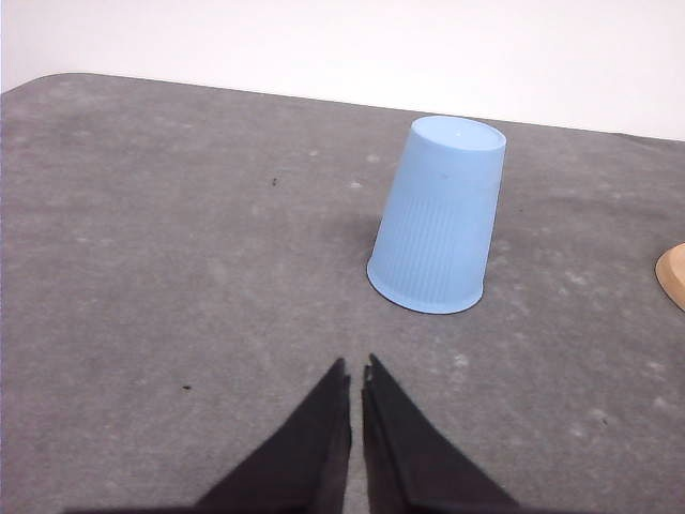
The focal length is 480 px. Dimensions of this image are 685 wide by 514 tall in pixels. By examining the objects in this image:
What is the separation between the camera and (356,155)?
1.755 ft

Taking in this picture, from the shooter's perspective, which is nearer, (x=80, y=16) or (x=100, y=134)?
(x=100, y=134)

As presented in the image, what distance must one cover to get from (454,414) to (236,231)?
0.215 m

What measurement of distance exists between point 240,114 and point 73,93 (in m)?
0.203

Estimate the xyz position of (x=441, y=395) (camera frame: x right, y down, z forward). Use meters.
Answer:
(0.046, 0.076, 0.264)

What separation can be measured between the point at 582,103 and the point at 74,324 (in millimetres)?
681

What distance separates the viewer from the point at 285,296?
1.045 feet

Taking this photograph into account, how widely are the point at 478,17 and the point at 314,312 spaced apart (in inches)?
19.92

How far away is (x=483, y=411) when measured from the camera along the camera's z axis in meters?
0.257

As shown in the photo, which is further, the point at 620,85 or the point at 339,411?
the point at 620,85

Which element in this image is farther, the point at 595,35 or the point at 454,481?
the point at 595,35

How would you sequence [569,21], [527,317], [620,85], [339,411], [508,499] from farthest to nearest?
[620,85] → [569,21] → [527,317] → [339,411] → [508,499]

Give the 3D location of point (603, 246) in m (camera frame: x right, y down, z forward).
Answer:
(0.214, -0.008, 0.423)

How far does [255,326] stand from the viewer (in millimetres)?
291

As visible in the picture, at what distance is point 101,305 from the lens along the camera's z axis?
11.47 inches

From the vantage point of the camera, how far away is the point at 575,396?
274mm

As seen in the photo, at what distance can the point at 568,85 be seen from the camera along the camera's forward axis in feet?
2.218

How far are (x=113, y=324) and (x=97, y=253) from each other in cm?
7.8

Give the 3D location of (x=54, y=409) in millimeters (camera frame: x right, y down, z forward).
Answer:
(-142, 72, 229)

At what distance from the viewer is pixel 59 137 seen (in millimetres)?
485

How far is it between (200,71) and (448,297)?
528 millimetres

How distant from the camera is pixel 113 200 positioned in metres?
0.394

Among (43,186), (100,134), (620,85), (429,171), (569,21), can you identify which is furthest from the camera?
(620,85)
